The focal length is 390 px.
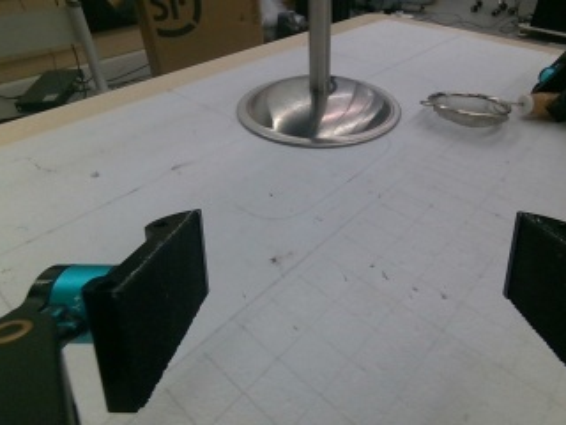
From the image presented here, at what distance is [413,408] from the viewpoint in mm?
148

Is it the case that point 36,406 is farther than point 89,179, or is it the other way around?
point 89,179

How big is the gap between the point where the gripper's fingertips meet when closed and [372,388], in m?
0.079

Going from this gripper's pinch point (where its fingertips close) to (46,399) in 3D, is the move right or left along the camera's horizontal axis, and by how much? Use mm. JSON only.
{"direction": "left", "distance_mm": 49}

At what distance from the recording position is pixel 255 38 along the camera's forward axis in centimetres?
188.3

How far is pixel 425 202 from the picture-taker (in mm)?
246

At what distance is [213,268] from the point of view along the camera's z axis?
21.0 cm

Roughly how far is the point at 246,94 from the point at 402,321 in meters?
0.269

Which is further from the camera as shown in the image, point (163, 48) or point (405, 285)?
point (163, 48)

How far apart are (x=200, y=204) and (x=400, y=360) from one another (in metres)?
0.154

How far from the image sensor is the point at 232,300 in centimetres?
19.4

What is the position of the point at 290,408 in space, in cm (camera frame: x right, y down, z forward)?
(0.3, 7.7, 15.1)

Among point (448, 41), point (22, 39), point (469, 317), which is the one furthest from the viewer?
point (22, 39)

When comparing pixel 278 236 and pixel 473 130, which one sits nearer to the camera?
pixel 278 236

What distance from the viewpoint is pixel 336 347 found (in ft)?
0.557

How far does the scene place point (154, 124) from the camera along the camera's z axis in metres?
0.341

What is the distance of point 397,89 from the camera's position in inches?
15.33

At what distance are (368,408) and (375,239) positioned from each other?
3.81 inches

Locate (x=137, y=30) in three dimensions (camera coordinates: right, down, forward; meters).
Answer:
(-0.883, -1.105, 2.416)

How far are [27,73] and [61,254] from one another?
7.763 ft

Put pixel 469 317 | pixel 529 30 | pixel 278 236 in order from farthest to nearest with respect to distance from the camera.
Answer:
pixel 529 30 → pixel 278 236 → pixel 469 317

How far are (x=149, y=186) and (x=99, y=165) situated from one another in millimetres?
52

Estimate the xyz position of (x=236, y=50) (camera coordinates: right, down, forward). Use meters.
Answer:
(-0.222, -0.780, 1.872)

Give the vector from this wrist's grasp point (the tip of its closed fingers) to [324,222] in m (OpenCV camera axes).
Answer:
(0.006, -0.002, 0.123)

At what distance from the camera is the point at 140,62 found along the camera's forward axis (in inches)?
91.17

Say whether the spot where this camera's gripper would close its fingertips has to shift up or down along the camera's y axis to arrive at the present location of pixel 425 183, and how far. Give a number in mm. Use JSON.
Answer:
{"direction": "up", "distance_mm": 28}
